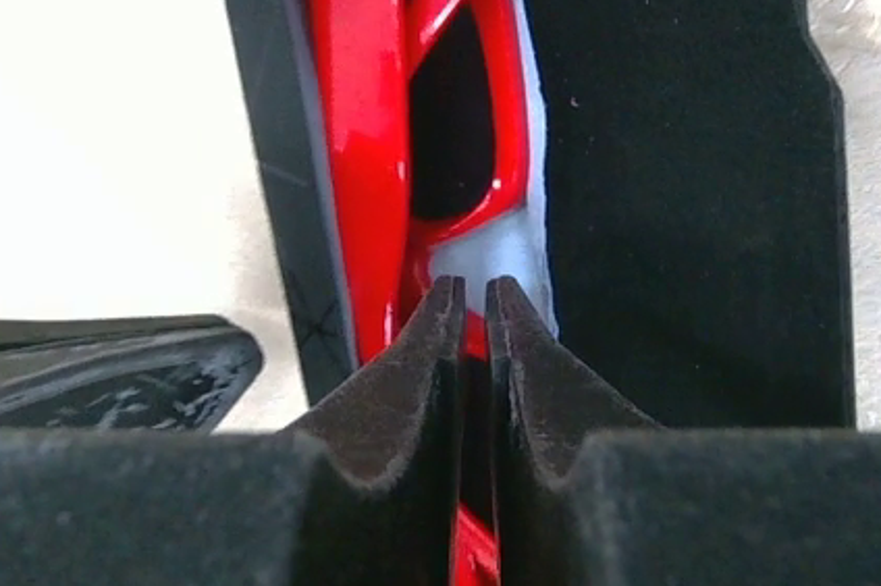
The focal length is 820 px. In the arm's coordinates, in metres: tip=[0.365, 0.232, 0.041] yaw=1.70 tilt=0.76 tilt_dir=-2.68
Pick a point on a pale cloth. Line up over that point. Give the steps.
Pale cloth: pixel (505, 254)
Spot straight below the gripper: (516, 256)
Error right in the picture ≈ 0.004 m
Error up in the picture ≈ 0.006 m
Picture right, in the arm's axes = (cos(yaw), sin(yaw)) = (cos(1.70), sin(1.70)) = (-0.129, 0.992)
Picture up, in the arm's axes = (-sin(yaw), cos(yaw)) = (-0.992, -0.129)
Move = error right * picture right + error up * picture up = 0.004 * (-0.129, 0.992) + 0.006 * (-0.992, -0.129) = (-0.006, 0.003) m
Target = tip + move = (0.365, 0.232) + (-0.006, 0.003) = (0.359, 0.235) m
Distance to move = sqrt((-0.006)^2 + 0.003^2) = 0.007 m
Lined up to begin with (within 0.02 m)? 0.007 < 0.02, so yes
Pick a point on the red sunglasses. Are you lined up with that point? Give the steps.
Red sunglasses: pixel (356, 92)
Spot straight below the gripper: (516, 256)
Error right in the picture ≈ -0.021 m
Error up in the picture ≈ 0.036 m
Picture right, in the arm's axes = (cos(yaw), sin(yaw)) = (cos(1.70), sin(1.70)) = (-0.129, 0.992)
Picture up, in the arm's axes = (-sin(yaw), cos(yaw)) = (-0.992, -0.129)
Move = error right * picture right + error up * picture up = -0.021 * (-0.129, 0.992) + 0.036 * (-0.992, -0.129) = (-0.033, -0.025) m
Target = tip + move = (0.365, 0.232) + (-0.033, -0.025) = (0.332, 0.207) m
Distance to move = sqrt((-0.033)^2 + (-0.025)^2) = 0.041 m
Lined up (within 0.02 m)? 0.041 >= 0.02, so no
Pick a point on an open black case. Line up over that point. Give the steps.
Open black case: pixel (674, 113)
Spot straight below the gripper: (516, 256)
Error right in the picture ≈ 0.035 m
Error up in the picture ≈ 0.033 m
Picture right, in the arm's axes = (cos(yaw), sin(yaw)) = (cos(1.70), sin(1.70)) = (-0.129, 0.992)
Picture up, in the arm's axes = (-sin(yaw), cos(yaw)) = (-0.992, -0.129)
Move = error right * picture right + error up * picture up = 0.035 * (-0.129, 0.992) + 0.033 * (-0.992, -0.129) = (-0.037, 0.030) m
Target = tip + move = (0.365, 0.232) + (-0.037, 0.030) = (0.328, 0.262) m
Distance to move = sqrt((-0.037)^2 + 0.030^2) = 0.048 m
Lined up to begin with (within 0.02 m)? 0.048 >= 0.02, so no
